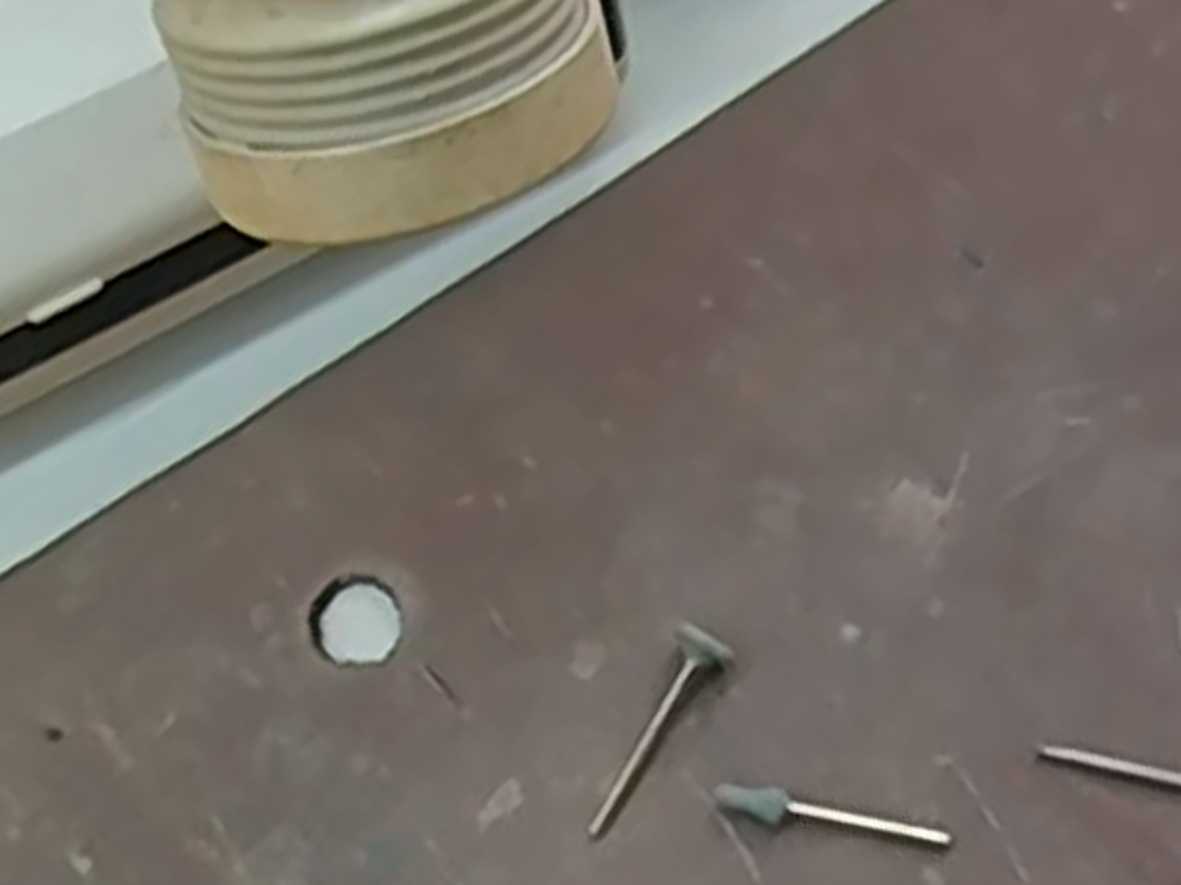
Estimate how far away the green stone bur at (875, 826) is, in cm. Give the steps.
Opposite edges: (714, 799), (949, 832)
Real size ≈ 4.2 cm
Apparent size = √((949 - 714)² + (832 - 799)²) = 237 px
Focal length ≈ 1480 px
Depth = focal length × real size / apparent size = 1480 × 4.2 / 237 = 26.2 cm
